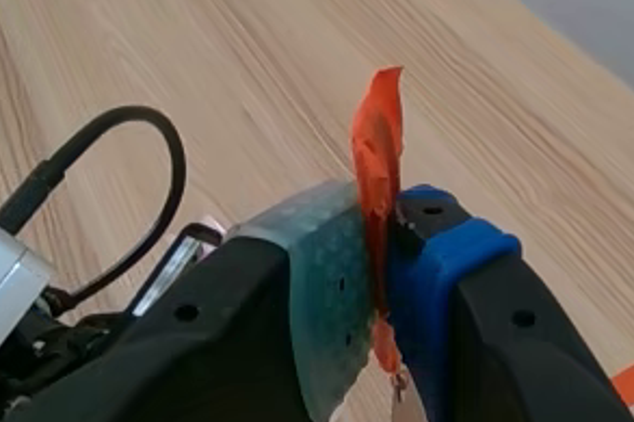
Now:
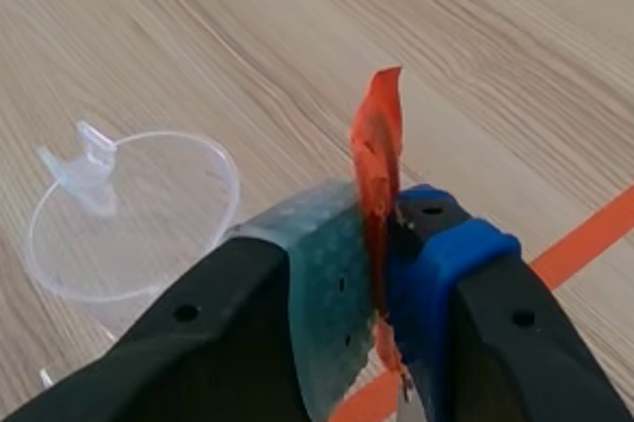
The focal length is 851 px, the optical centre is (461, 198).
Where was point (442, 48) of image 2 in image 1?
[521, 176]
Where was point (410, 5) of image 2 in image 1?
[495, 130]
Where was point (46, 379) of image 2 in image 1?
out of view
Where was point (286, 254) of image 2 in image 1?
on the gripper
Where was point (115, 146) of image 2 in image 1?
hidden
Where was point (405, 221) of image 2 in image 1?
on the gripper
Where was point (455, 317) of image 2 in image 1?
on the gripper
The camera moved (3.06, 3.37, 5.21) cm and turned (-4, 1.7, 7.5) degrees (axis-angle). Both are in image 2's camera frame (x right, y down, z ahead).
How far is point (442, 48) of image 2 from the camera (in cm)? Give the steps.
Match in image 1: (521, 176)
Lens distortion: small
Corrected for the turn = (521, 176) rotated by (4, -1.7, -7.5) degrees = (489, 111)
Disparity in y = 111 - 48 = 63 px
Pixels from centre = 111 - 198 = -87 px
Depth = (focal length * move down - pixels from centre * move ahead) / disparity = (851 * 3.37 - (-87) * 5.21) / 63 = (2867.87 - (-453.27)) / 63 = 3321.14 / 63 = 52.7 cm
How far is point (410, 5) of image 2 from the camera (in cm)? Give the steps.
Match in image 1: (495, 130)
Lens distortion: small
Corrected for the turn = (495, 130) rotated by (4, -1.7, -7.5) degrees = (457, 68)
Disparity in y = 68 - 5 = 63 px
Pixels from centre = 68 - 198 = -130 px
Depth = (focal length * move down - pixels from centre * move ahead) / disparity = (851 * 3.37 - (-130) * 5.21) / 63 = (2867.87 - (-677.3)) / 63 = 3545.17 / 63 = 56.3 cm
